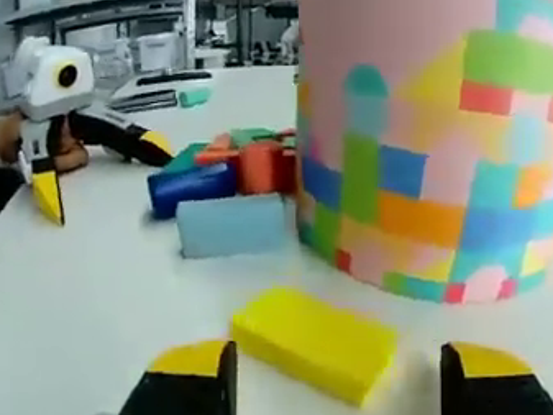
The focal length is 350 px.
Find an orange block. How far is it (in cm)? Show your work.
Pixel: (432, 223)
Edge pixels: (378, 212), (462, 228)
Apparent size = √((462 − 378)² + (228 − 212)²) = 86 px
Physical size ≈ 3.8 cm
Depth = focal length × physical size / apparent size = 350 × 3.8 / 86 = 15.5 cm
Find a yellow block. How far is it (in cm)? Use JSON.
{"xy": [319, 343], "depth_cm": 11.6}
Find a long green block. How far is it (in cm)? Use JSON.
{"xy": [501, 59], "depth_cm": 10.9}
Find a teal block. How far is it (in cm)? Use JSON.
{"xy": [493, 184], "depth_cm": 12.8}
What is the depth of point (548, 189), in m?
0.133
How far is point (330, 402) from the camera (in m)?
0.107
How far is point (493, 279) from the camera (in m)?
0.149
